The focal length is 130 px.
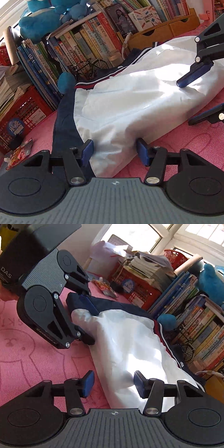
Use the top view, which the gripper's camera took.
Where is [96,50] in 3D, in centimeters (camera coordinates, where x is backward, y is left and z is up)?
(-46.8, 6.4, 24.4)

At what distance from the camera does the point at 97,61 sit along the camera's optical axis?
0.46 metres

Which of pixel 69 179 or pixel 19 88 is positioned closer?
pixel 69 179

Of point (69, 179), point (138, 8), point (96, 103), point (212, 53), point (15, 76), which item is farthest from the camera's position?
point (138, 8)

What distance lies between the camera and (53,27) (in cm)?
36.8

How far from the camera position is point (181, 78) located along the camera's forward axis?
0.14 meters

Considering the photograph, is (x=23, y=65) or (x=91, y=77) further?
(x=91, y=77)

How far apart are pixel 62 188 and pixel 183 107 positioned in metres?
0.14

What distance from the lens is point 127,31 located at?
0.45 m

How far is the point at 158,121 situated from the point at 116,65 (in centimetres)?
38.4

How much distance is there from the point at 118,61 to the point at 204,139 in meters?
0.41

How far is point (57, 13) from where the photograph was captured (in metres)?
0.35

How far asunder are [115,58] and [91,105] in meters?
0.32

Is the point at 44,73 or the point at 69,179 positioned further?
the point at 44,73

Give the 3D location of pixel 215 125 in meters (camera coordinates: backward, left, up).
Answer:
(-0.121, -0.127, -0.017)

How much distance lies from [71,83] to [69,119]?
9.35 inches

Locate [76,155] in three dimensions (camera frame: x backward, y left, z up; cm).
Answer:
(-10.5, 3.1, -3.7)

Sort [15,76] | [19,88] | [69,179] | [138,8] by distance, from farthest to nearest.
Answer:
[138,8], [15,76], [19,88], [69,179]

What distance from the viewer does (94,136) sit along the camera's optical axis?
0.15m

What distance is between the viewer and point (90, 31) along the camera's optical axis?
0.42 meters

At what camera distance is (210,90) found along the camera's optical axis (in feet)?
0.43

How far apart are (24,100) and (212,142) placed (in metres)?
0.52

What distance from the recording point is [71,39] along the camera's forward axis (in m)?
0.41
